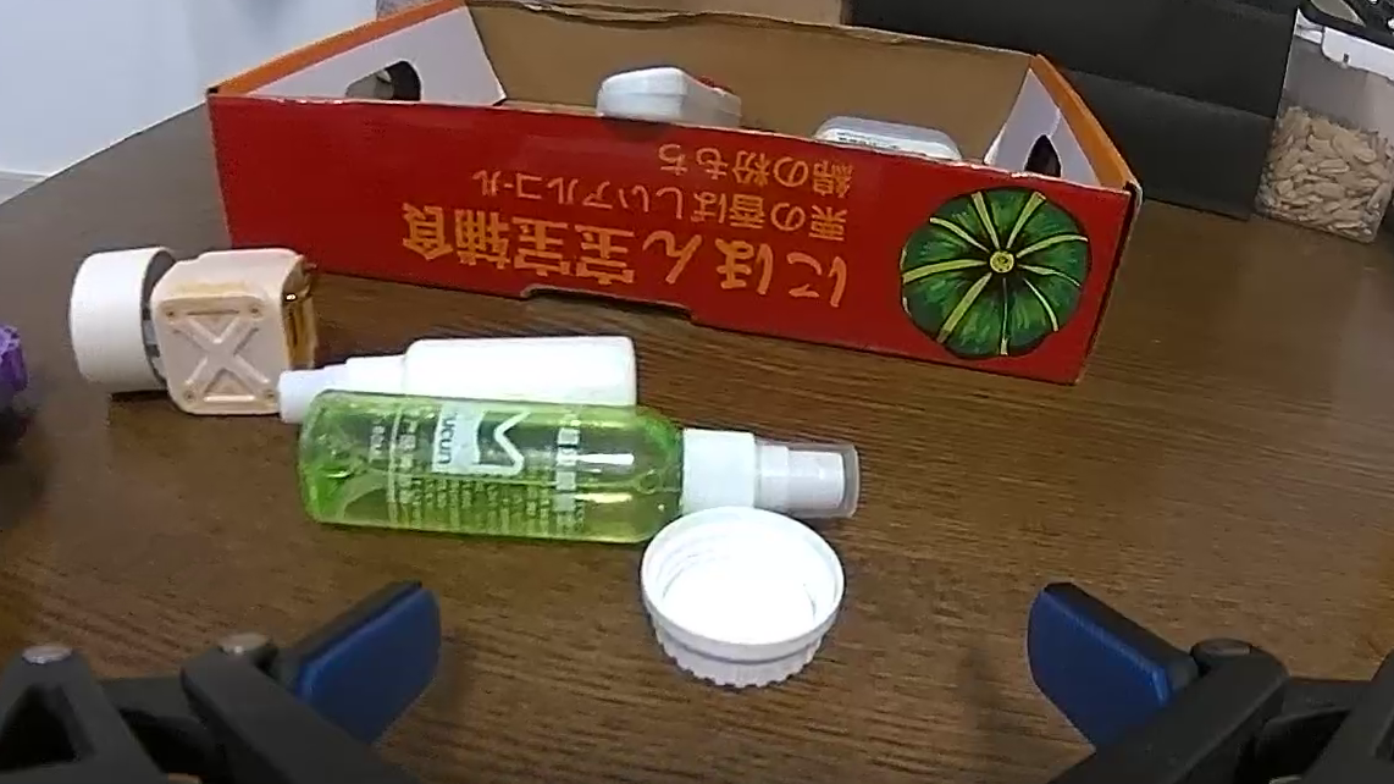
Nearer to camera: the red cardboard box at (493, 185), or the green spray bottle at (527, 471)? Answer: the green spray bottle
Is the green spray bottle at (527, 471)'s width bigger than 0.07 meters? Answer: nope
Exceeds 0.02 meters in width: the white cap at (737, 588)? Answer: yep
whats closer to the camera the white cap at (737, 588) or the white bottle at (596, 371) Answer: the white cap
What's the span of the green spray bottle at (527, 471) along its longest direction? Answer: 0.130 meters
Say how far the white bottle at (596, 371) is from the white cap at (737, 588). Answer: 0.074 meters
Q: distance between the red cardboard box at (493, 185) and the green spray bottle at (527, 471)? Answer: 0.131 meters
